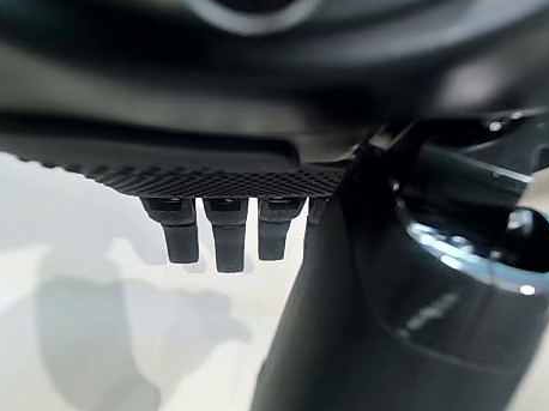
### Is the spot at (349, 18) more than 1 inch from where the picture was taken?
Yes.

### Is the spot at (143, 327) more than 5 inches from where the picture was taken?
Yes.

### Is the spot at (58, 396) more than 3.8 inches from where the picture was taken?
Yes.

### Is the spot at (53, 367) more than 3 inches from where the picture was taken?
Yes.

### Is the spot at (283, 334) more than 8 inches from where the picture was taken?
No.

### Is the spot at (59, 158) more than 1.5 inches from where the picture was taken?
Yes.

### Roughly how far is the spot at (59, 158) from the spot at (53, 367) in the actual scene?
5.5 inches.

